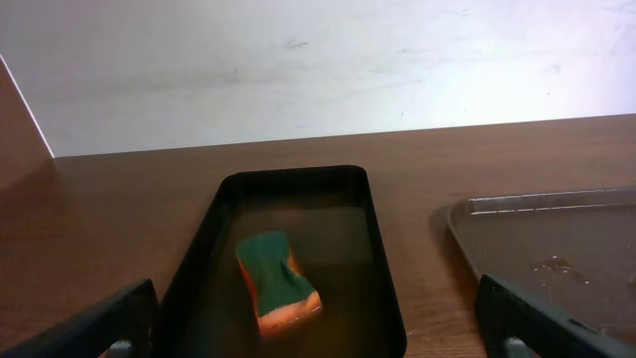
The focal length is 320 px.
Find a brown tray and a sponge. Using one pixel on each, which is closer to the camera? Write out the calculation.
Brown tray: at (551, 240), depth ≈ 33.7 cm
Sponge: at (285, 298), depth ≈ 27.2 cm
Depths: 27.2 < 33.7
Answer: sponge
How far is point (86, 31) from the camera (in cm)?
53.8
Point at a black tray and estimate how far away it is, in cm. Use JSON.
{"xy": [312, 203], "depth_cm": 42.9}
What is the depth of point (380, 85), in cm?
58.0
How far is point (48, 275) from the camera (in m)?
0.357
